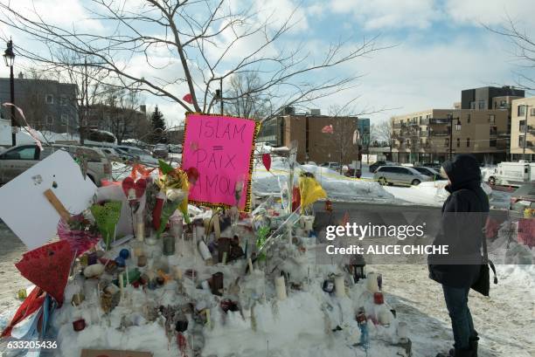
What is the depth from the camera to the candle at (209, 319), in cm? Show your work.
Opposite edges: (208, 308), (209, 328)
True size across the line of sight ≈ 15.5 cm
Apparent size = √((209 - 208)² + (328 - 308)²) = 20 px
Focal length ≈ 360 px
Depth = focal length × true size / apparent size = 360 × 15.5 / 20 = 279.0 cm
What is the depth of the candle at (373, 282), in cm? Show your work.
Opposite edges: (371, 272), (373, 293)
True size across the line of sight ≈ 19.6 cm
Apparent size = √((373 - 371)² + (293 - 272)²) = 21 px
Depth = focal length × true size / apparent size = 360 × 19.6 / 21 = 336.0 cm
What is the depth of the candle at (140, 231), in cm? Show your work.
Opposite edges: (140, 221), (140, 241)
True size across the line of sight ≈ 18.5 cm
Apparent size = 241 - 221 = 20 px
Depth = focal length × true size / apparent size = 360 × 18.5 / 20 = 333.0 cm
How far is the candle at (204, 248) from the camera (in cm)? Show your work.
Opposite edges: (199, 240), (208, 260)
True size across the line of sight ≈ 19.6 cm
Apparent size = √((208 - 199)² + (260 - 240)²) = 22 px
Depth = focal length × true size / apparent size = 360 × 19.6 / 22 = 320.7 cm
